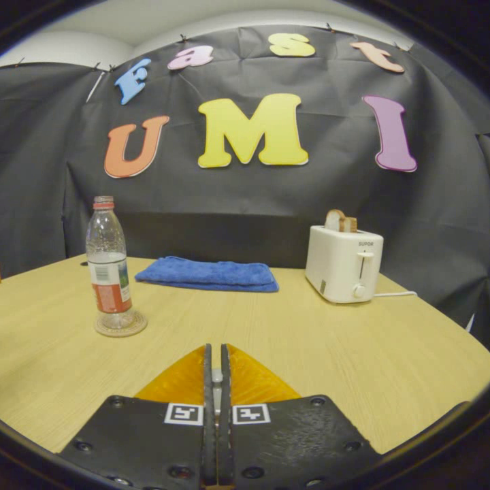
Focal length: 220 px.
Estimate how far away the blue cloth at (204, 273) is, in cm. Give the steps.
Actual span ≈ 34.7 cm
Endpoints: (144, 269), (275, 279)
Span in the image = √((275 − 144)² + (279 − 269)²) = 131 px
Distance from the camera = focal length × actual span / span in the image = 220 × 34.7 / 131 = 58.3 cm
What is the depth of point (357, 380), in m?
0.173
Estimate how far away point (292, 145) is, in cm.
57.3
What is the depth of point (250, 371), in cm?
10.5
